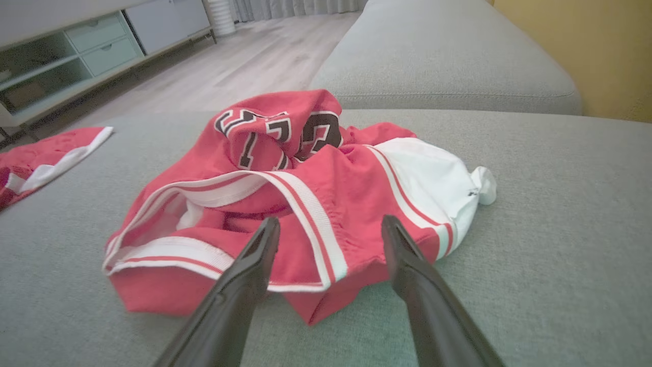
farther from camera: the spot at <465, 251> or the garment at <316, 194>? Answer in a sentence.
Between the spot at <465, 251> and the garment at <316, 194>, the one lying at greater depth is the spot at <465, 251>.

Guess how far the spot at <145, 27> is from the lens. Tell me briefly.
The spot at <145, 27> appears at a camera distance of 186.9cm.

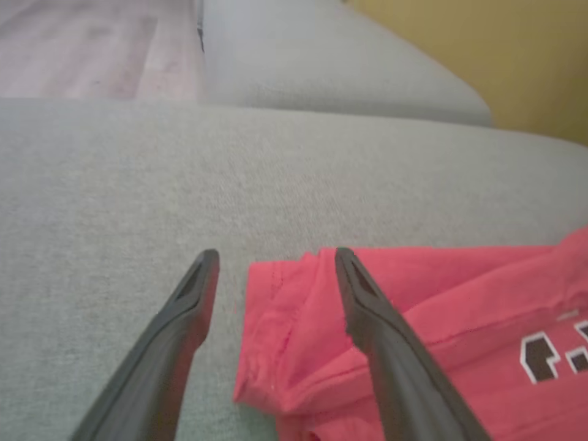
farther from camera: the red hem at <282, 319> or the yellow wall at <527, 56>? Answer in a sentence.
Between the red hem at <282, 319> and the yellow wall at <527, 56>, the one lying at greater depth is the yellow wall.

Guess how far the spot at <448, 88> is from the lens. Tell me briefly.
The spot at <448, 88> appears at a camera distance of 63.4cm.

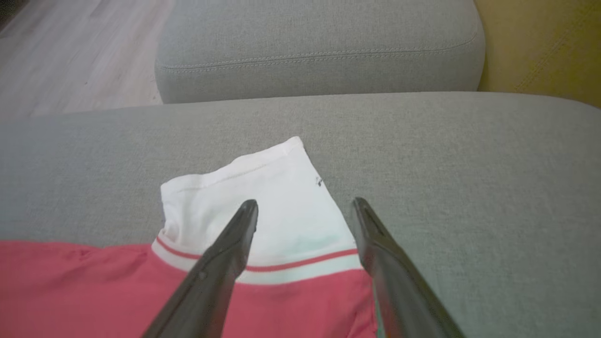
farther from camera: the spot at <449, 188> or the grey back cushion at <319, 47>? Answer in a sentence.
Between the spot at <449, 188> and the grey back cushion at <319, 47>, the one lying at greater depth is the grey back cushion at <319, 47>.

Guess how far the spot at <317, 231> is from the lens. Tell me briefly.
The spot at <317, 231> appears at a camera distance of 17.7cm.

